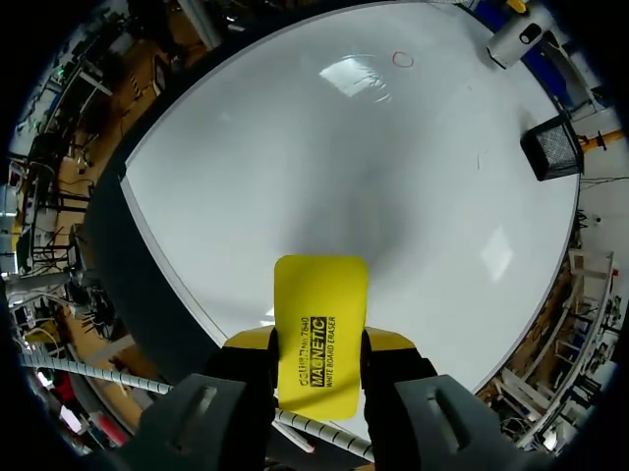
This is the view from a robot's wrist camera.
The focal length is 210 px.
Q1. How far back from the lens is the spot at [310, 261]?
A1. Close to 0.10 m.

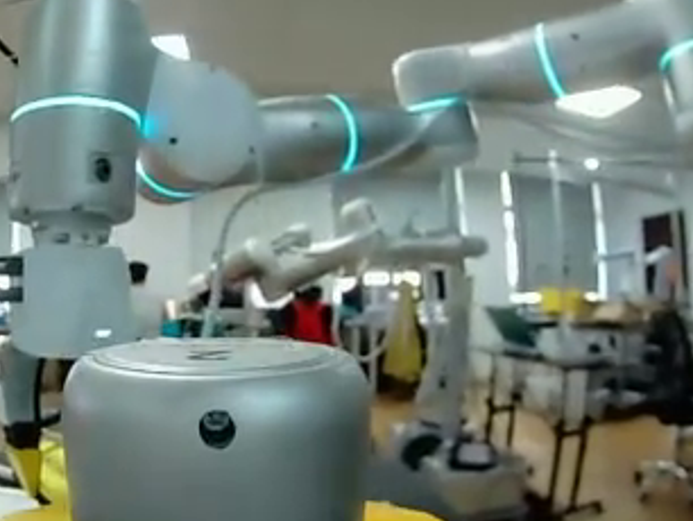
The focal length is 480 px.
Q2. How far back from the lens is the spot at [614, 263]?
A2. Close to 4.69 m.

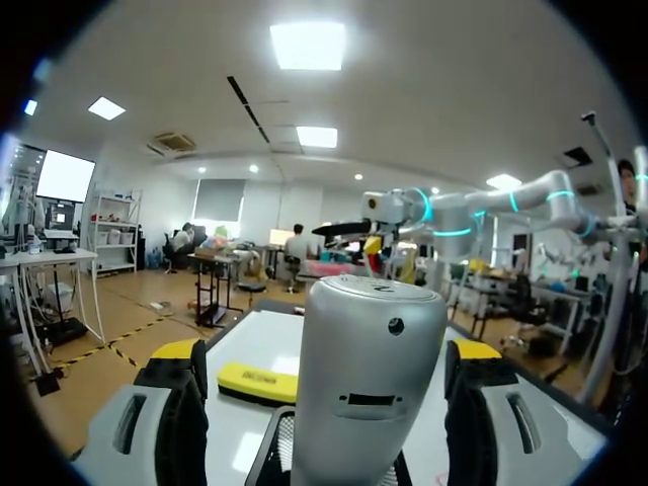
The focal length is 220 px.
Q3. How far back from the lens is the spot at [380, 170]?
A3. Close to 3.95 m.

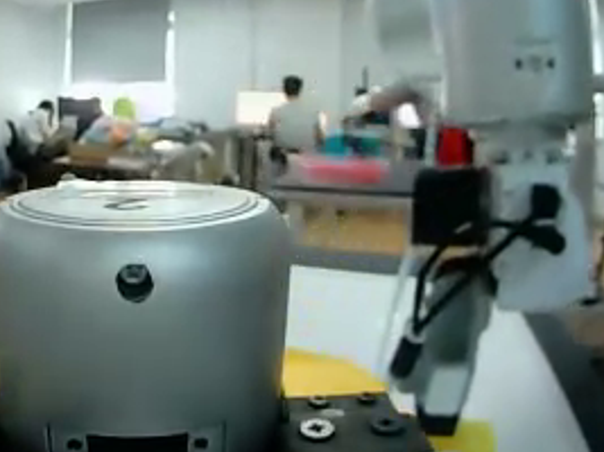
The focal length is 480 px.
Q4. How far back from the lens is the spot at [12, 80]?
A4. Close to 4.80 m.

